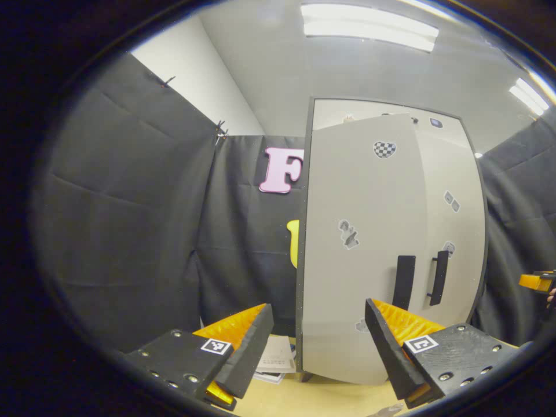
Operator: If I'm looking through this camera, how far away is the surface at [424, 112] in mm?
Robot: 412 mm
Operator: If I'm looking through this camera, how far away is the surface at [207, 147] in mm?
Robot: 1132 mm
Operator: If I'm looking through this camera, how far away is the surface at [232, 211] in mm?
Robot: 1058 mm
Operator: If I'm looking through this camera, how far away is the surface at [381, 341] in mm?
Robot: 69 mm
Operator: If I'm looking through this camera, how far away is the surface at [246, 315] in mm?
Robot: 117 mm
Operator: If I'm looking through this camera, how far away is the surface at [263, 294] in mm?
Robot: 923 mm
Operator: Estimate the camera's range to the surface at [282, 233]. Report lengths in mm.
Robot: 1020 mm
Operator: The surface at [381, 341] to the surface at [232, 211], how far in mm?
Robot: 1042 mm
